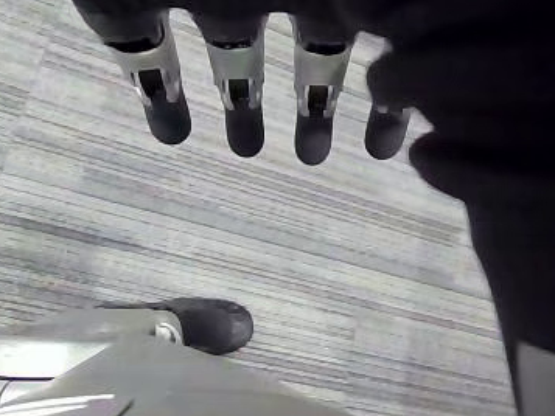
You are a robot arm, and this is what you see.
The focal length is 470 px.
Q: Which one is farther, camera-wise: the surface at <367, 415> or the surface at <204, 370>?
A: The surface at <367, 415>.
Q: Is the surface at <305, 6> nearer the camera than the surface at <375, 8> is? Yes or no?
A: No.
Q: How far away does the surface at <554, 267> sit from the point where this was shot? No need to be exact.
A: 6 centimetres.
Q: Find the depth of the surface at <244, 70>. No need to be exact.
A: 15 centimetres.
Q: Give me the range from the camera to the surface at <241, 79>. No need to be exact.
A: 15 centimetres.
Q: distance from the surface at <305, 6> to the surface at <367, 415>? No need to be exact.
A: 58 centimetres.
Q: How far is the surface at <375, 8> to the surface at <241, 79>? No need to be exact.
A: 8 centimetres.
